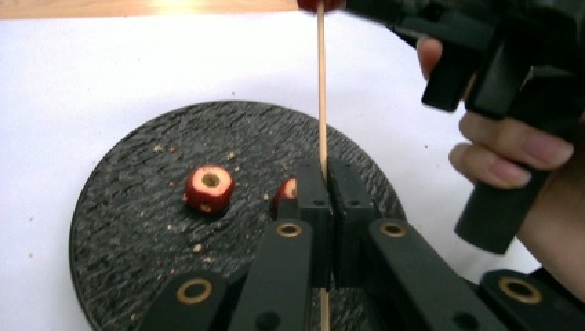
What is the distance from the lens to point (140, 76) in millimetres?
278

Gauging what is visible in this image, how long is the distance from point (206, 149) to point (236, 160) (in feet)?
0.08

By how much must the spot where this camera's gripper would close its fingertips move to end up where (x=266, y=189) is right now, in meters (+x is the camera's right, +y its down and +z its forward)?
(-0.029, 0.010, 0.106)

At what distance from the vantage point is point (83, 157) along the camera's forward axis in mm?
208

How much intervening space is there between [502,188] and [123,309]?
0.594 ft

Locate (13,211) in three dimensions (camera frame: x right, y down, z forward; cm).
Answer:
(-16.4, 2.7, 17.4)

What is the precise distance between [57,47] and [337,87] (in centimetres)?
28.2

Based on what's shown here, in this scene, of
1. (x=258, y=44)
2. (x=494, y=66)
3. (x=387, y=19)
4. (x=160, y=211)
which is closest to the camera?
(x=494, y=66)

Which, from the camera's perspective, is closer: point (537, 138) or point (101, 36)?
point (537, 138)

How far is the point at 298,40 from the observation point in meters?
0.40

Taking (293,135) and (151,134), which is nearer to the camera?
(151,134)

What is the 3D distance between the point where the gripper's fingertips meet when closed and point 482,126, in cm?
8.3

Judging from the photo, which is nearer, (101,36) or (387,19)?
(387,19)

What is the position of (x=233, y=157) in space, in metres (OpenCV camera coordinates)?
(-0.045, -0.006, 0.228)

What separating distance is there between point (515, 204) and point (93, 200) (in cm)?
21.4

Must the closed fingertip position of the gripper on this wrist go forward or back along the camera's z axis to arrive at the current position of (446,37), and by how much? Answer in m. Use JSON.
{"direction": "forward", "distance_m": 0.030}

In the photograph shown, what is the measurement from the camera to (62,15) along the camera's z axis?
0.33 m

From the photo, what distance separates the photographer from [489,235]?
0.14 meters

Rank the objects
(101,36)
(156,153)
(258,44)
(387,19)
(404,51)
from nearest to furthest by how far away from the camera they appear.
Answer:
(387,19)
(156,153)
(101,36)
(258,44)
(404,51)

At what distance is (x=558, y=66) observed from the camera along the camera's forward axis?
0.12 m

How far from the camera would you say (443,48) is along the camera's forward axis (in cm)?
15.5

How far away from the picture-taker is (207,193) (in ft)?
0.59

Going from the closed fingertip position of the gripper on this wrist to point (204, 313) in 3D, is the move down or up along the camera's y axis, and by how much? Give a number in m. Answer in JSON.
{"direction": "down", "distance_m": 0.017}

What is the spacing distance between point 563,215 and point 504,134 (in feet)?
0.15

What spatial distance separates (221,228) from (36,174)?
125mm

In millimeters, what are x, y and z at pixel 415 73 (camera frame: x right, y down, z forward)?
(177, -133, 429)

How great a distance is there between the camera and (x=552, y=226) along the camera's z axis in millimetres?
133
